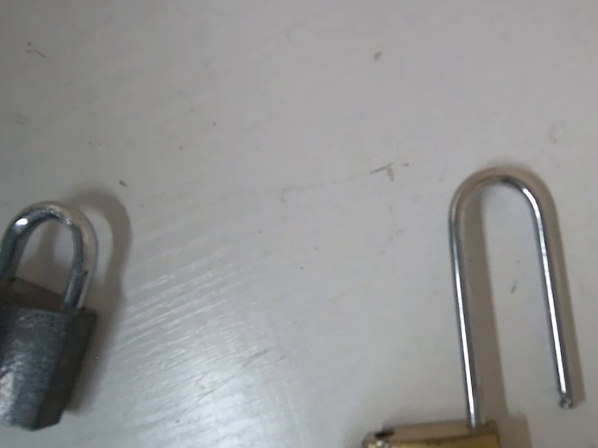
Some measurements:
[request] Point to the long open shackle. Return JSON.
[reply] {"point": [459, 285]}
